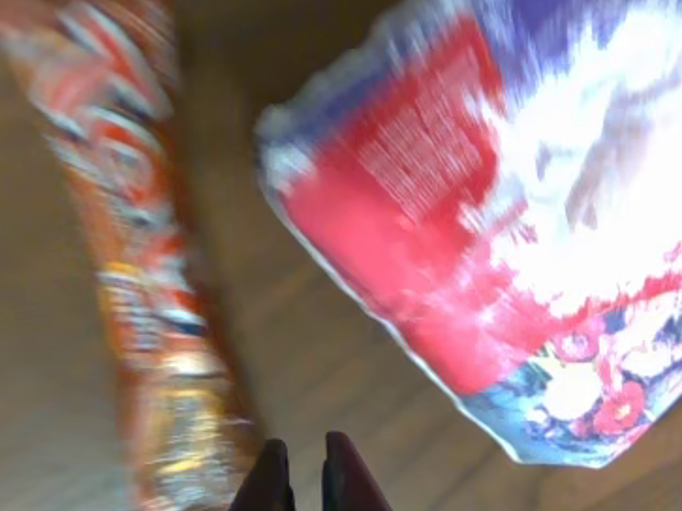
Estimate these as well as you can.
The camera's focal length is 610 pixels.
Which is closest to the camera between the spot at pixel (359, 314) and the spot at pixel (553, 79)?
the spot at pixel (553, 79)

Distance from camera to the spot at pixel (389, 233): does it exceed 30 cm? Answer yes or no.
no

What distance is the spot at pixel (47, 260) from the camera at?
18.5 cm

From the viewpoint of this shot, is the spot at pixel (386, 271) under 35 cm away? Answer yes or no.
yes

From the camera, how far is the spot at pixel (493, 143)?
15.5 cm

